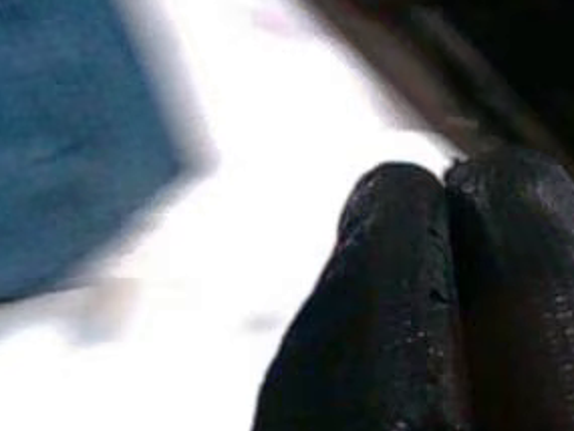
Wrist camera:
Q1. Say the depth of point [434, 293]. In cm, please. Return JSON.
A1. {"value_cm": 6.8}

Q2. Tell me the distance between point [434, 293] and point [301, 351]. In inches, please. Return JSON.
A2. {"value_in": 0.5}

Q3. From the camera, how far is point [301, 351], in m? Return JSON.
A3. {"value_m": 0.068}

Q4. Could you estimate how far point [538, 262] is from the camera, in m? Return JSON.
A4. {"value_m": 0.069}

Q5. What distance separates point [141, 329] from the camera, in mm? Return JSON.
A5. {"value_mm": 262}

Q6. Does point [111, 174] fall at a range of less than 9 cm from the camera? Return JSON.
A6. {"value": false}

